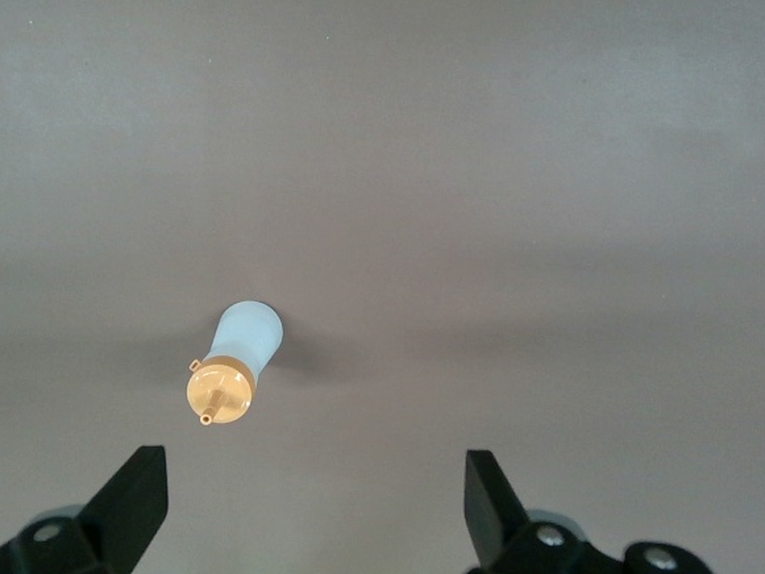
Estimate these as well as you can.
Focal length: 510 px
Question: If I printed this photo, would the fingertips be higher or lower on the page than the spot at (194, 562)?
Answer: Higher

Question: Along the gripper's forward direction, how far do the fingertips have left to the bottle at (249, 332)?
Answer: 334 mm

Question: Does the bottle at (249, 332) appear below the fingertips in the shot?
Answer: No

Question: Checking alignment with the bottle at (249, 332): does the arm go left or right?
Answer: Left

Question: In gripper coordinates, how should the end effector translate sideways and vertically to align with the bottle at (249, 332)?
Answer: 88 mm to the left; 35 mm down

